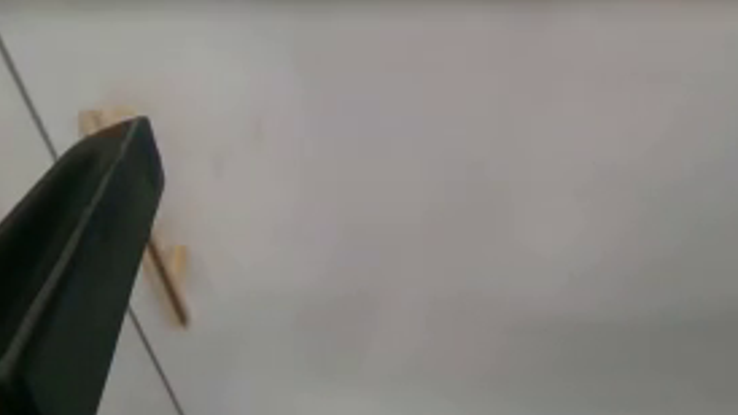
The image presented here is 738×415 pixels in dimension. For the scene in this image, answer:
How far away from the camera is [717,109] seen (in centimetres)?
35.1

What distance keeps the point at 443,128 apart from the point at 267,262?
13.1 cm

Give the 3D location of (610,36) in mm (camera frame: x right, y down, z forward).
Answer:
(90, -63, 322)

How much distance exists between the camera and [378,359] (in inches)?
20.76

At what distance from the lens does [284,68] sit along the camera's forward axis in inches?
13.40

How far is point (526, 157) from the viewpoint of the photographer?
0.377m

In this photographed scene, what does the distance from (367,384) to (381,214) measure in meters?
0.177

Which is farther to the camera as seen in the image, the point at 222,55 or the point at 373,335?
the point at 373,335

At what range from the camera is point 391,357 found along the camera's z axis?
0.524 meters

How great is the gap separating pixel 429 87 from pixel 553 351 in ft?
0.756

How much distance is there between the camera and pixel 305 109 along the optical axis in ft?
1.175

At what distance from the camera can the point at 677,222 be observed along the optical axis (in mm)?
413

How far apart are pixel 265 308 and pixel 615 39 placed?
0.248 meters

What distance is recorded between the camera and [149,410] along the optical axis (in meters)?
0.590

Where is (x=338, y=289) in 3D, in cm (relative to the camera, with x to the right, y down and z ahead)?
(-1.5, 4.3, 46.7)

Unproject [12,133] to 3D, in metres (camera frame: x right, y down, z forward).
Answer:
(-0.147, -0.031, 0.375)

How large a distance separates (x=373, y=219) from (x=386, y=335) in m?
0.110

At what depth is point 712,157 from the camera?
14.75 inches

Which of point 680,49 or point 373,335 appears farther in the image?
point 373,335

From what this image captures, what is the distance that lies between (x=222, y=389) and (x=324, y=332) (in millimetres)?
100
